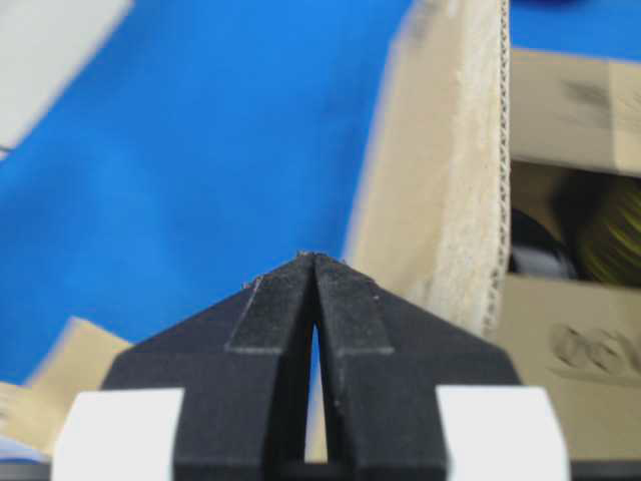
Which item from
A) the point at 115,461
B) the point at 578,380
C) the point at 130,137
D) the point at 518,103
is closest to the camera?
the point at 115,461

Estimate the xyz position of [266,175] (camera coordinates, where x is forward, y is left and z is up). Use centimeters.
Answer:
(41.7, 3.2, 4.8)

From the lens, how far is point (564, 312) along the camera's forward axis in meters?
0.228

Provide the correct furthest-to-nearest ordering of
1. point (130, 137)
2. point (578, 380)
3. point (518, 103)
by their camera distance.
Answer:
point (130, 137) → point (518, 103) → point (578, 380)

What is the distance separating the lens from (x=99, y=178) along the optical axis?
1.350 feet

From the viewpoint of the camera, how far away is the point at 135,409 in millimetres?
81

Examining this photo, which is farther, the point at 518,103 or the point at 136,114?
the point at 136,114

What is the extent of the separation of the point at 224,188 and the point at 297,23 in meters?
0.188

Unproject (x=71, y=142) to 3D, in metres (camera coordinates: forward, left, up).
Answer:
(0.432, 0.163, 0.071)

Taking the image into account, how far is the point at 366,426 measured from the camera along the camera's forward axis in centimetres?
7.6

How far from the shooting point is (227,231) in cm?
38.7

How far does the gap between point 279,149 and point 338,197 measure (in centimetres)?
5.7

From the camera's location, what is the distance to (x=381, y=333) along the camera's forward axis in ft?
0.334

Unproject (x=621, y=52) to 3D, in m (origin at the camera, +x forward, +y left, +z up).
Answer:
(0.496, -0.232, 0.151)

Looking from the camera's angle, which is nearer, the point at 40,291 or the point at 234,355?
the point at 234,355

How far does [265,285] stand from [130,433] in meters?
0.054

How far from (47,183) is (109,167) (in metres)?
0.039

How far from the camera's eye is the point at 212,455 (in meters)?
0.077

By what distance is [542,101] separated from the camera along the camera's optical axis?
0.317m

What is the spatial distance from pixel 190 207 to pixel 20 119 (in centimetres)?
15.0

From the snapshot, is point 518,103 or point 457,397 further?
point 518,103

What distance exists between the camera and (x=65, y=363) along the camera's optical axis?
32.7 centimetres

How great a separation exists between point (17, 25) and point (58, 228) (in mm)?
230
